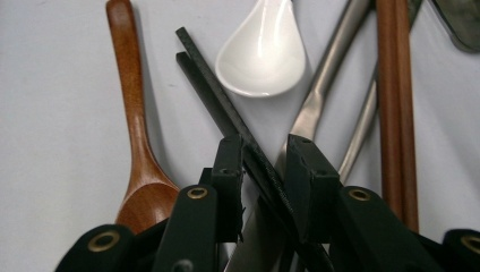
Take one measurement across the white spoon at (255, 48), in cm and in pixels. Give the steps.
Real size ≈ 4.1 cm
Edges: (222, 48), (303, 48)
Size in pixels = 303 − 222 = 81 px
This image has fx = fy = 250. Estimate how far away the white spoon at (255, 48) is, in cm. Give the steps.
Distance from the camera = focal length × real size / size in pixels = 250 × 4.1 / 81 = 12.7 cm
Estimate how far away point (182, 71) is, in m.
0.136
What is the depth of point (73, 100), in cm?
13.4
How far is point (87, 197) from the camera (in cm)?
11.6
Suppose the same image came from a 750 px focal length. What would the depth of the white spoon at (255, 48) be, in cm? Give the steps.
Distance from the camera = focal length × real size / size in pixels = 750 × 4.1 / 81 = 38.0 cm
